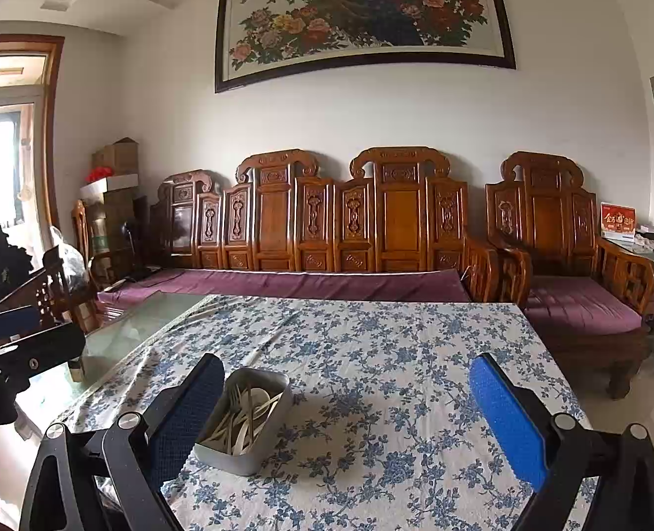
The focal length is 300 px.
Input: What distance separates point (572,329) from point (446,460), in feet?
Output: 2.7
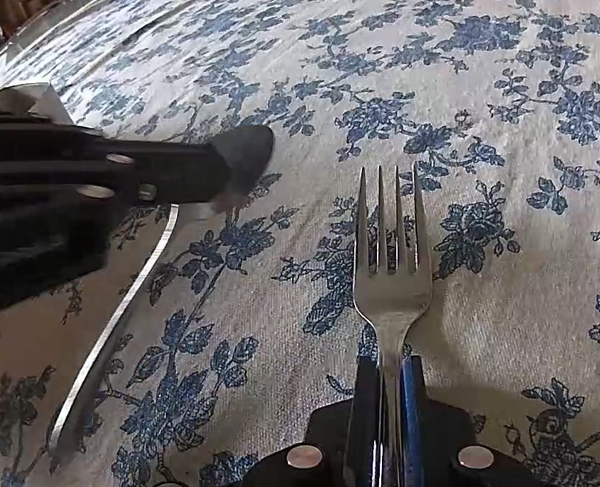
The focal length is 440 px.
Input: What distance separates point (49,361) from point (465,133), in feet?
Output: 0.7
